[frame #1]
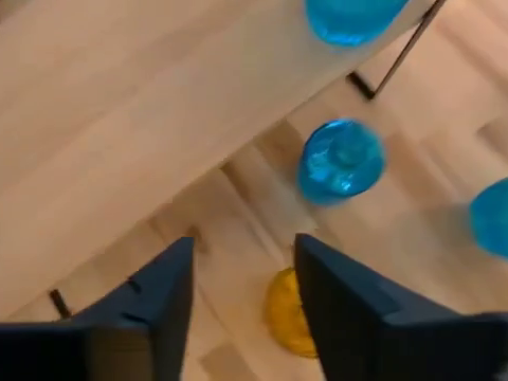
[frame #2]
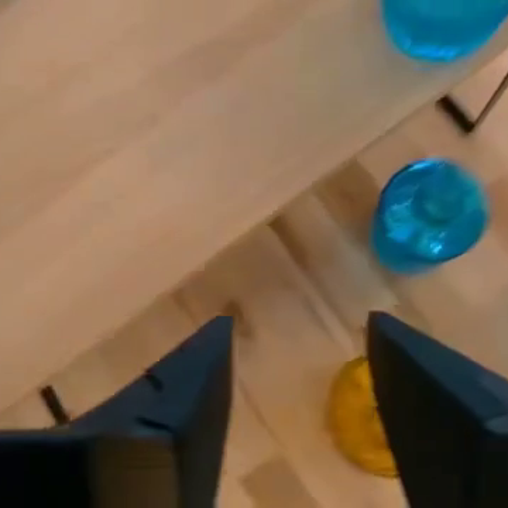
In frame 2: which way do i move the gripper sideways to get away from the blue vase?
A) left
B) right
A) left
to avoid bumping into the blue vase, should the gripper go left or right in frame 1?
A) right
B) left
B) left
